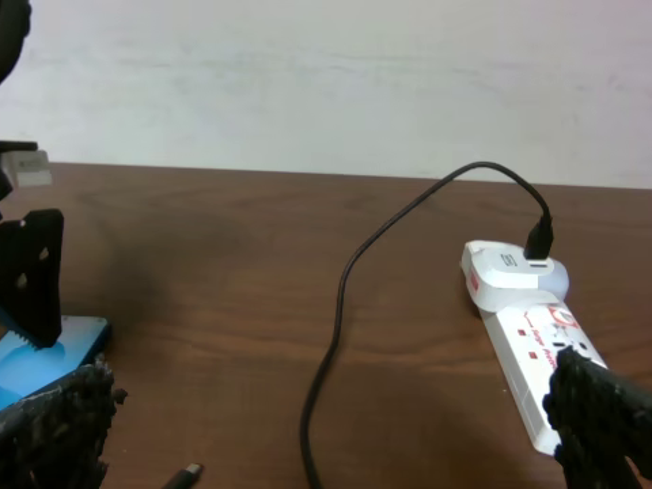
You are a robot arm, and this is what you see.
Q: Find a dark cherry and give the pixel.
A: No dark cherry in view.
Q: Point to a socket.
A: 533,338
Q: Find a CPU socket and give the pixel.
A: Not found.
